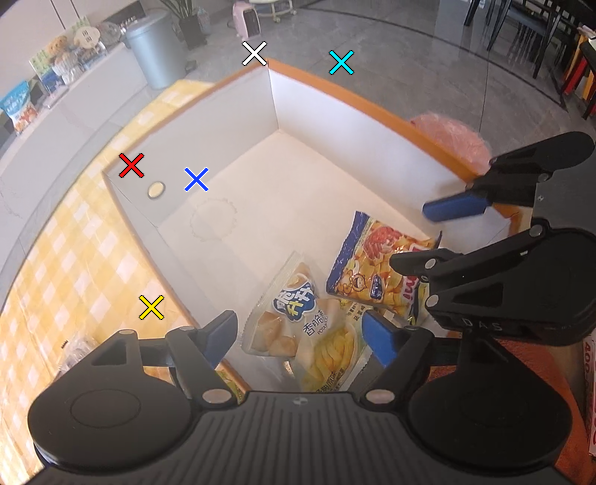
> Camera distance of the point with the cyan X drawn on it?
107.9 centimetres.
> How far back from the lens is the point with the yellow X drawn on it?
24.3 centimetres.
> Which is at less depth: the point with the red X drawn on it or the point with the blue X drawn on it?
The point with the red X drawn on it.
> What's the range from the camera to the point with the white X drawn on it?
117.6 centimetres.
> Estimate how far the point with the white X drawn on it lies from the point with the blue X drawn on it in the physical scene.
130.2 centimetres.
